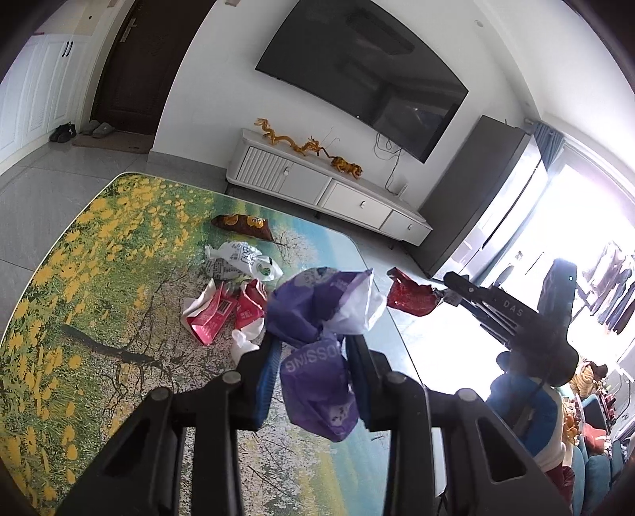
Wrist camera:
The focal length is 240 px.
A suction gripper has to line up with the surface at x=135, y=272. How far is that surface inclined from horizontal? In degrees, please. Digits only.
0
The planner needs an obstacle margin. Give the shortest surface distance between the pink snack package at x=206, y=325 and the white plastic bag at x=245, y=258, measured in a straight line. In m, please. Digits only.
0.03
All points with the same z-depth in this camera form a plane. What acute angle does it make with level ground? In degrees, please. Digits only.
60
